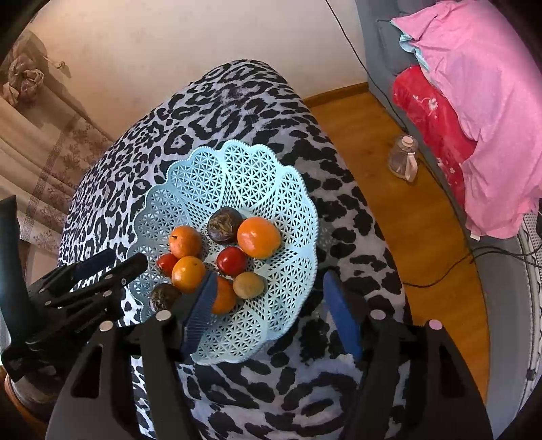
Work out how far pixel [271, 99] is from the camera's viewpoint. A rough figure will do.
0.28 m.
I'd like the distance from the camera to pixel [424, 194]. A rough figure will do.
0.79 m.
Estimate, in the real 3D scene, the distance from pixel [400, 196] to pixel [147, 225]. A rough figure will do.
0.98 m.
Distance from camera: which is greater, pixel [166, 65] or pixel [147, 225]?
Pixel [166, 65].
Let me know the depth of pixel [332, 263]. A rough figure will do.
0.19 m.
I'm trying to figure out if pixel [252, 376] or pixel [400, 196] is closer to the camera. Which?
Pixel [252, 376].
